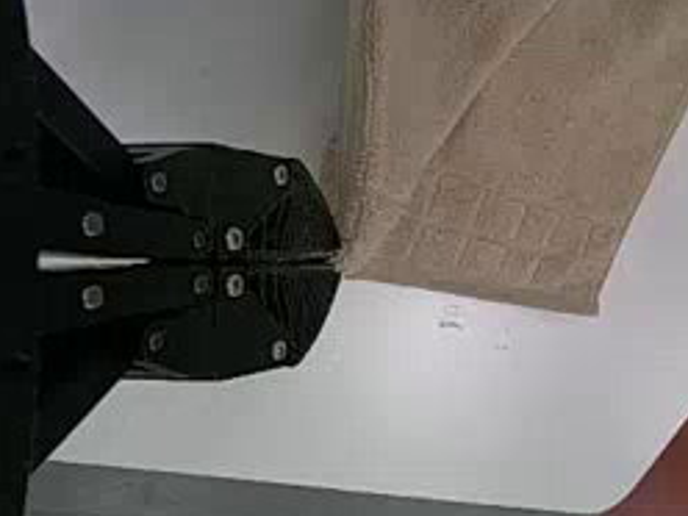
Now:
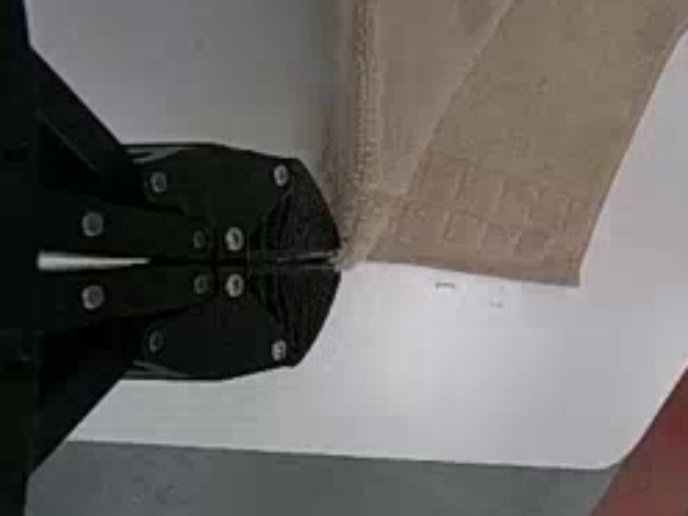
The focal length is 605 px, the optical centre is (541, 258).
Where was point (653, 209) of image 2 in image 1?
[666, 259]
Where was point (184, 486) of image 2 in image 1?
[174, 486]
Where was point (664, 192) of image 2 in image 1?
[678, 243]
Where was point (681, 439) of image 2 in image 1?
[677, 474]
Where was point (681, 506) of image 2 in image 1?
out of view
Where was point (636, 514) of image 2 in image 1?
out of view
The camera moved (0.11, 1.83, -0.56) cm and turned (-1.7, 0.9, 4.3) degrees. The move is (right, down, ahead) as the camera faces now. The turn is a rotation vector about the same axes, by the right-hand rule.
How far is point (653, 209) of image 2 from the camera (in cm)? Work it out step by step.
In image 1: (666, 259)
Lens distortion: small
Without the rotation = (666, 259) rotated by (1.7, -0.9, -4.3) degrees = (655, 232)
Disparity in y = 232 - 209 = 23 px
Pixels from centre = 232 - 258 = -26 px
Depth = (focal length * move down - pixels from centre * move ahead) / disparity = (605 * 1.83 - (-26) * (-0.56)) / 23 = (1107.15 - 14.56) / 23 = 1092.59 / 23 = 47.5 cm
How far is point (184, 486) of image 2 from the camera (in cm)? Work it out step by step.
In image 1: (174, 486)
Lens distortion: small
Without the rotation = (174, 486) rotated by (1.7, -0.9, -4.3) degrees = (183, 495)
Disparity in y = 495 - 486 = 9 px, too small to triangulate
Depth: about 130.6 cm
